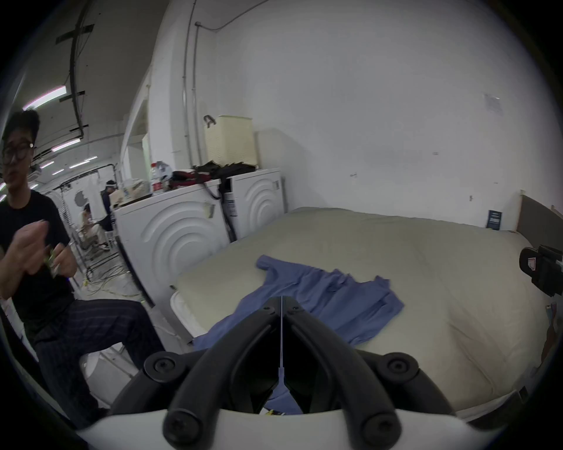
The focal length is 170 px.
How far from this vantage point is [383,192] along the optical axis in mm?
1097

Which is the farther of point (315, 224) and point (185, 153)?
point (185, 153)

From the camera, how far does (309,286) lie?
494 millimetres

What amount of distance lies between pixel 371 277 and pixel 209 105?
224.6cm

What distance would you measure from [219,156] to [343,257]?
3.844 ft

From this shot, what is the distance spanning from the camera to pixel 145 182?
0.76 meters

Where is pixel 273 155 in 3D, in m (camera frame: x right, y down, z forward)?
(-0.080, -0.678, 1.519)

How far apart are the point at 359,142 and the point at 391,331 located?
1217 millimetres

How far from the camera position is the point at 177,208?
2.230 ft

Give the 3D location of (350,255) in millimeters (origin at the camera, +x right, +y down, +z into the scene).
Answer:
(281, 120, 635)

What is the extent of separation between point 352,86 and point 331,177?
2.577 ft

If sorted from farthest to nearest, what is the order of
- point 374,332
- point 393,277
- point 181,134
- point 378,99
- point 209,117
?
point 181,134 > point 209,117 > point 378,99 > point 393,277 > point 374,332

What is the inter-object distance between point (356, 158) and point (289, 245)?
87.9cm

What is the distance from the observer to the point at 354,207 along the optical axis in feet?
4.18

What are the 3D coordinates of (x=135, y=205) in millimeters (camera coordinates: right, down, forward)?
(-595, -83, 506)

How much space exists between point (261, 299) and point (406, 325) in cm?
41.2

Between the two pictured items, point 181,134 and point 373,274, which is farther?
point 181,134

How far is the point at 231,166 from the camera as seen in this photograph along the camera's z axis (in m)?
1.04

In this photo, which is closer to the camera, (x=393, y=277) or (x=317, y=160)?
(x=393, y=277)

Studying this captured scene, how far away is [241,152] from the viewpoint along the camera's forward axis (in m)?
1.31

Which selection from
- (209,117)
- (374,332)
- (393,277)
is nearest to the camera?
(374,332)

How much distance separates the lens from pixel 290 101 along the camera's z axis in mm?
1213

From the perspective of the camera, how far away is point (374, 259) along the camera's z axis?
1.913 feet
